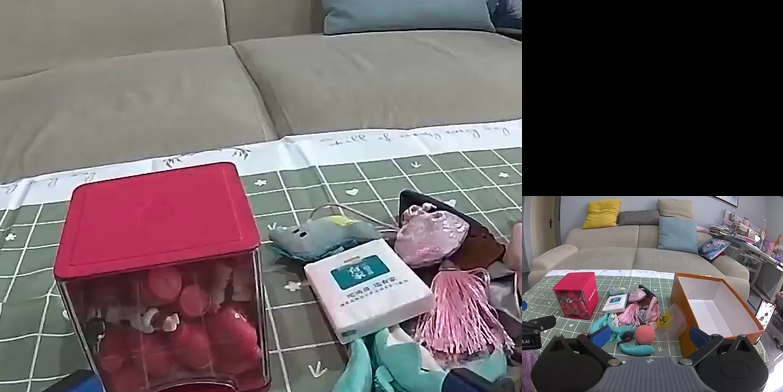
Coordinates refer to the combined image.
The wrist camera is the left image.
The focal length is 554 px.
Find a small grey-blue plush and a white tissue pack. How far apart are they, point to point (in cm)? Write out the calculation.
Small grey-blue plush: at (322, 240), depth ≈ 45.2 cm
White tissue pack: at (370, 294), depth ≈ 37.1 cm
Gap in the image plane ≈ 4.5 cm
Depth gap = 45.2 - 37.1 = 8.1 cm
Distance = √(gap in the image plane² + depth gap²) = √(4.5² + 8.1²) = 9.3 cm
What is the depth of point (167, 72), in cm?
106.4
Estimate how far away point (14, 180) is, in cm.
71.2
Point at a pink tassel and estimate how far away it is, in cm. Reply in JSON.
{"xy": [459, 316], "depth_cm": 35.7}
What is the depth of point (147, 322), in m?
0.31
